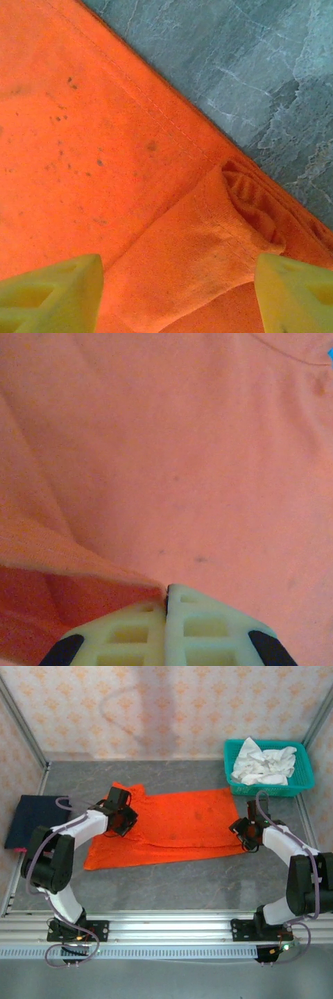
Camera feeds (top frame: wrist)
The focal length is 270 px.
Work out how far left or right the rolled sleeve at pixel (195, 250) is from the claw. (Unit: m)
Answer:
0.008 meters right
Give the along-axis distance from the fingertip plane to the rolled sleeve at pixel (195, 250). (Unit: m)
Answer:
0.026 meters
